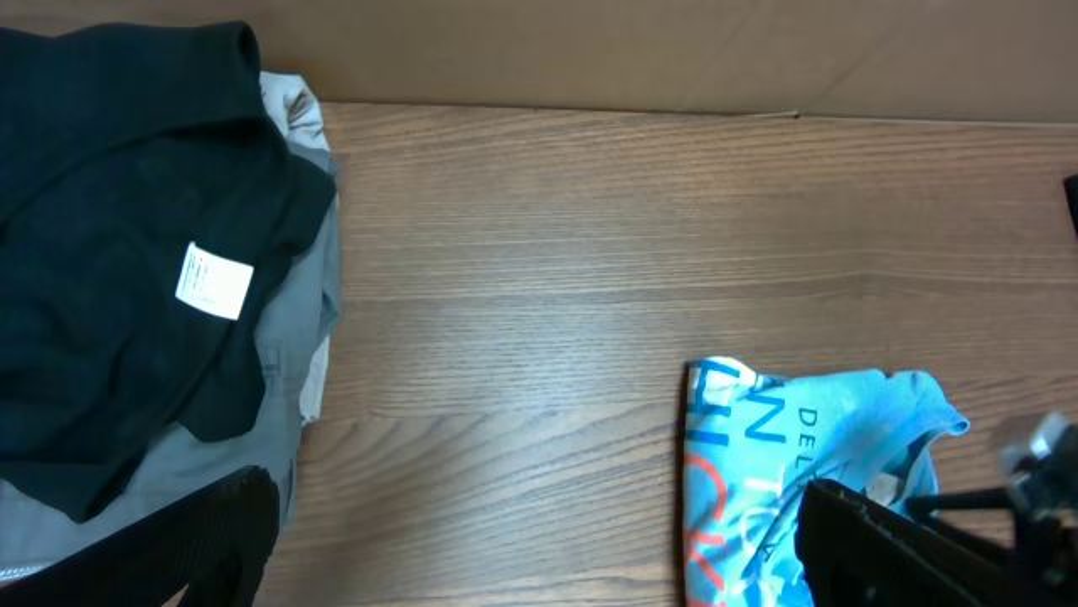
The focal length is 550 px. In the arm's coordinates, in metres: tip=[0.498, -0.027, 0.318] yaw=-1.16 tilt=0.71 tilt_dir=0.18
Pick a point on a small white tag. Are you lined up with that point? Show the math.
Small white tag: pixel (214, 277)
Spot straight below the gripper: (452, 445)
Offset right in the picture ≈ -0.117 m
Offset up in the picture ≈ 0.076 m
Picture right, in the arm's axes = (cos(yaw), sin(yaw)) = (cos(-1.16), sin(-1.16)) = (0.399, -0.917)
Picture up, in the arm's axes = (-sin(yaw), cos(yaw)) = (0.917, 0.399)
Move = offset right × picture right + offset up × picture up = -0.117 × (0.399, -0.917) + 0.076 × (0.917, 0.399) = (0.023, 0.138) m
Target = tip + move = (0.498, -0.027) + (0.023, 0.138) = (0.521, 0.111) m
Length of the move = √(0.023² + 0.138²) = 0.140 m
Lined up (within 0.02 m)? 0.140 ≥ 0.02, so no
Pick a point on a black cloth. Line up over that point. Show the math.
Black cloth: pixel (152, 167)
Spot straight below the gripper: (452, 445)
Offset right in the picture ≈ -0.153 m
Offset up in the picture ≈ 0.128 m
Picture right, in the arm's axes = (cos(yaw), sin(yaw)) = (cos(-1.16), sin(-1.16)) = (0.399, -0.917)
Picture up, in the arm's axes = (-sin(yaw), cos(yaw)) = (0.917, 0.399)
Move = offset right × picture right + offset up × picture up = -0.153 × (0.399, -0.917) + 0.128 × (0.917, 0.399) = (0.056, 0.191) m
Target = tip + move = (0.498, -0.027) + (0.056, 0.191) = (0.554, 0.164) m
Length of the move = √(0.056² + 0.191²) = 0.199 m
Already lined up (within 0.02 m)? 0.199 ≥ 0.02, so no
